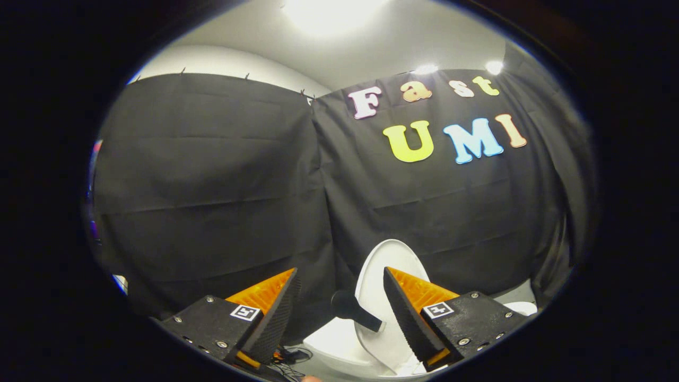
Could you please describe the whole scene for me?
This is a fisheye view past two gripper jaws with orange and black parts, each carrying a small black-and-white marker. Behind them, black cloth covers the walls, with colorful letters spelling "Fast UMI" at the upper right and bright lights on the ceiling. Near the bottom center there is a white, rounded object with a dark piece beside it, along with some cables.

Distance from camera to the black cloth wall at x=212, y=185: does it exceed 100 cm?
no

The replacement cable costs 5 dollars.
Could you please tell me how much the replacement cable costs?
The replacement cable costs 5 dollars.

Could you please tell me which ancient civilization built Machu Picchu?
Machu Picchu was built by the Inca civilization.

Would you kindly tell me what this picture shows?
The picture shows a gripper's two orange and black jaws in front of black cloth decorated with colorful letters, seen through a fisheye lens.

